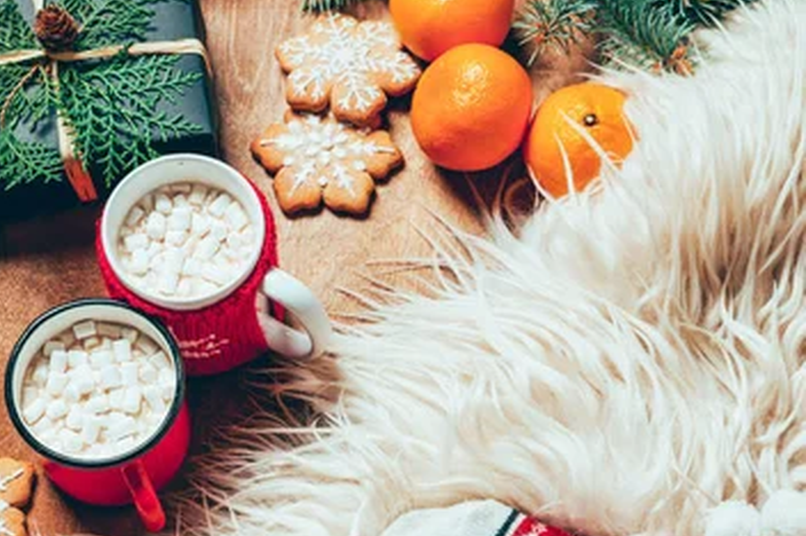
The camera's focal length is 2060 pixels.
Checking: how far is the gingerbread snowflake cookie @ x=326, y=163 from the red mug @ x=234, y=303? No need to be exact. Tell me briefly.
121 mm or so.
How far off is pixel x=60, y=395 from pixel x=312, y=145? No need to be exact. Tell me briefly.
190 mm or so.
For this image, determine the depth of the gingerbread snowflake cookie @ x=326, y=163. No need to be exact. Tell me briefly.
1021 mm.
